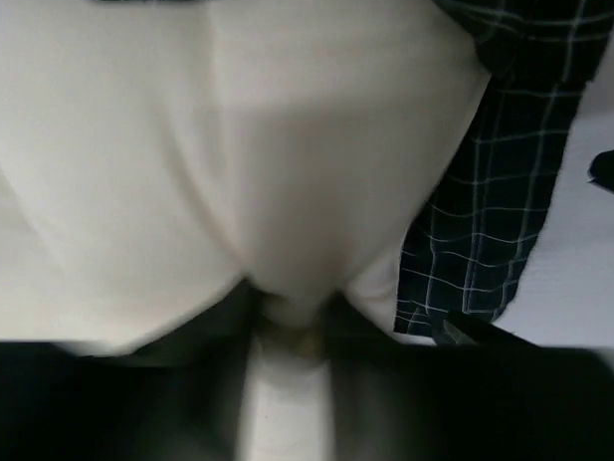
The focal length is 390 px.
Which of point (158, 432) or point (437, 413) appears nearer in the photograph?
point (437, 413)

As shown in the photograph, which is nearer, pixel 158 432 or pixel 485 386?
pixel 485 386

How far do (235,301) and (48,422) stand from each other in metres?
0.073

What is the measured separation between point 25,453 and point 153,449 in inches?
1.13

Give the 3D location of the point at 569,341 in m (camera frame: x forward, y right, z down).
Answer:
(0.203, 0.139, 0.058)

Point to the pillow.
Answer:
(235, 142)

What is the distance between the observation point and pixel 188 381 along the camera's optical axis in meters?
0.067

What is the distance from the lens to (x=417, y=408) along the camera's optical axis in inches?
1.60

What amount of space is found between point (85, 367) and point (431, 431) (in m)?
0.036

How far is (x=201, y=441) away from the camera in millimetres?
76

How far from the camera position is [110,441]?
0.156ft

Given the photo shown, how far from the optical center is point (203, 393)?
0.077 meters

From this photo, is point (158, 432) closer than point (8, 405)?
No

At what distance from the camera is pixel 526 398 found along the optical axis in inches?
1.17

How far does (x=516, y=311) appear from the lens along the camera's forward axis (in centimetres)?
19.6

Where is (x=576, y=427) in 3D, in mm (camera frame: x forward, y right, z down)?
(28, 20, 15)

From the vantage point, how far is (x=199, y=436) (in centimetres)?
7.4

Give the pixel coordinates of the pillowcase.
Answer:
[513, 172]
